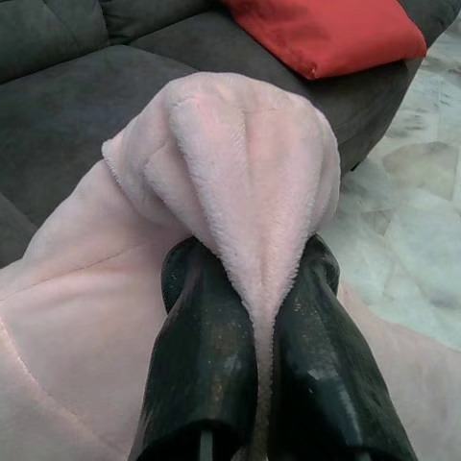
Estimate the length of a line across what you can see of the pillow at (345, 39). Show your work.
Physical span ≈ 40.7 cm
Edges: (255, 39), (424, 39)
Span in the image = 424 - 255 = 169 px
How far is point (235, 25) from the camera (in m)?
0.925
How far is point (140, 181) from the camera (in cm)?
8.9
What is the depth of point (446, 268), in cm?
108.4
